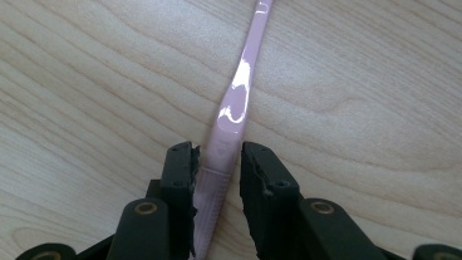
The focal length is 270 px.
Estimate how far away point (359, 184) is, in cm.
11.4
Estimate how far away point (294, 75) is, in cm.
11.1
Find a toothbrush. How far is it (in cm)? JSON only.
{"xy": [224, 142], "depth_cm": 9.9}
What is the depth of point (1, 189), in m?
0.129
